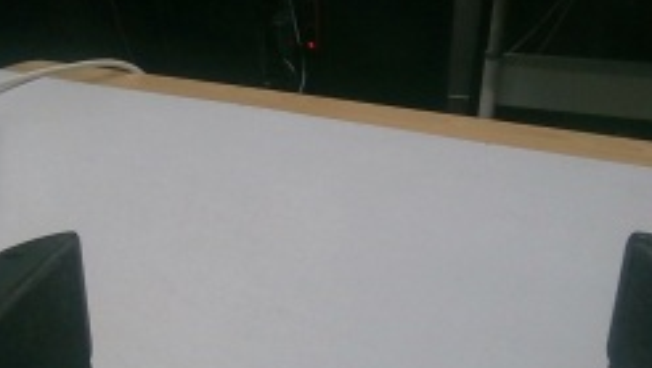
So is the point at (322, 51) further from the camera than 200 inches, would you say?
no
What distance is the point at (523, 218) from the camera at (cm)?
32 centimetres
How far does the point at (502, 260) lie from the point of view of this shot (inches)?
11 inches
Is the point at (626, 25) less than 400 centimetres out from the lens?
yes
